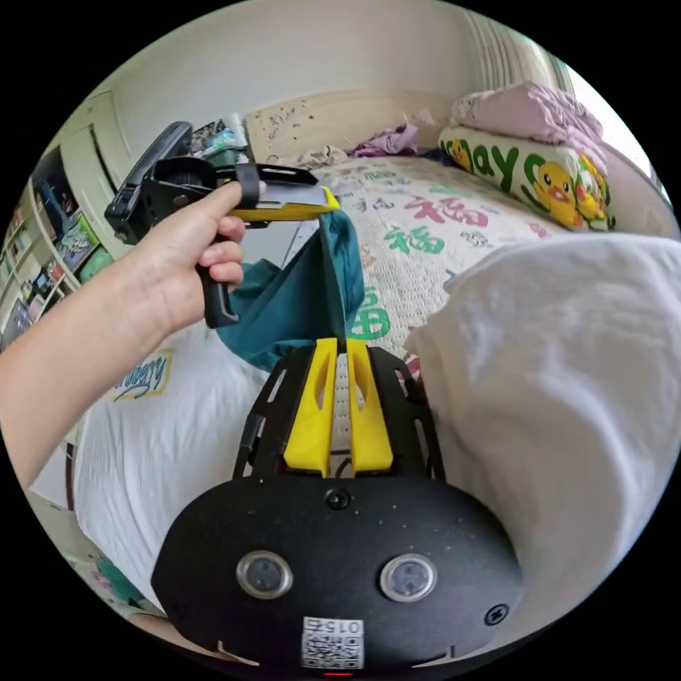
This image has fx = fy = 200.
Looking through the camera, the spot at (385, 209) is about 49.5 cm away.
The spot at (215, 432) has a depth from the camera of 21.0 cm.
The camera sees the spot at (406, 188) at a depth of 61.0 cm.
